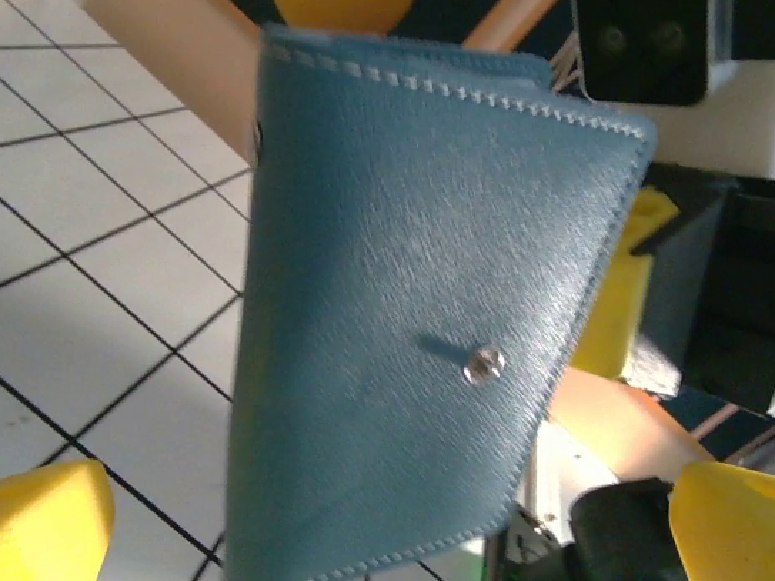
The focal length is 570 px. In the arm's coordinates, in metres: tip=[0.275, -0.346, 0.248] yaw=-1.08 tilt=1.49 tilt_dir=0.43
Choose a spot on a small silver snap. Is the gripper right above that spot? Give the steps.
Small silver snap: pixel (484, 363)
Spot straight below the gripper: (310, 551)
Error right in the picture ≈ 0.008 m
Error up in the picture ≈ 0.022 m
Picture right, in the arm's axes = (cos(yaw), sin(yaw)) = (cos(-1.08), sin(-1.08)) = (0.471, -0.882)
Picture up, in the arm's axes = (-sin(yaw), cos(yaw)) = (0.882, 0.471)
Move = error right × picture right + error up × picture up = 0.008 × (0.471, -0.882) + 0.022 × (0.882, 0.471) = (0.023, 0.003) m
New position = tip + move = (0.275, -0.346) + (0.023, 0.003) = (0.298, -0.343) m
Length of the move = √(0.023² + 0.003²) = 0.023 m
Lined up (within 0.02 m)? 0.023 ≥ 0.02, so no
